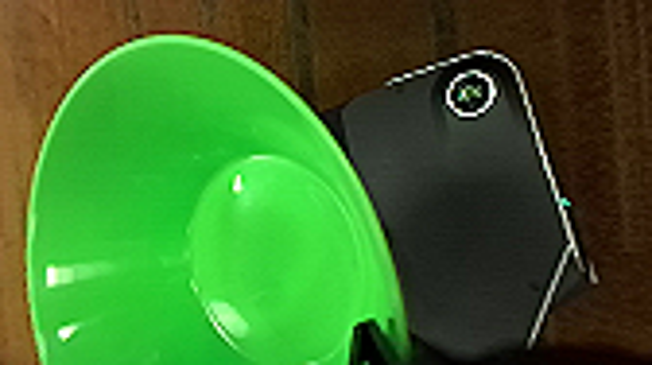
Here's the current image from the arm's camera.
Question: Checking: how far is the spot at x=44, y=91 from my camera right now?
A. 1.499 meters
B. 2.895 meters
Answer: A

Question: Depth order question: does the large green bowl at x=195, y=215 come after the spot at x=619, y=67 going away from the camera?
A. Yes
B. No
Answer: B

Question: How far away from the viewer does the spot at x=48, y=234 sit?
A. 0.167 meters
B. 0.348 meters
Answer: A

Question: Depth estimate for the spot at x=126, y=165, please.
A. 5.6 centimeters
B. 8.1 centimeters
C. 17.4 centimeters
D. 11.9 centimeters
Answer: C

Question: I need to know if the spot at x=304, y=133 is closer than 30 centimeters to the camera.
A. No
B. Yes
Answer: B

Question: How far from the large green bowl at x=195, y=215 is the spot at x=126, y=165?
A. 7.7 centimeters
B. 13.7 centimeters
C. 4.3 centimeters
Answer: C

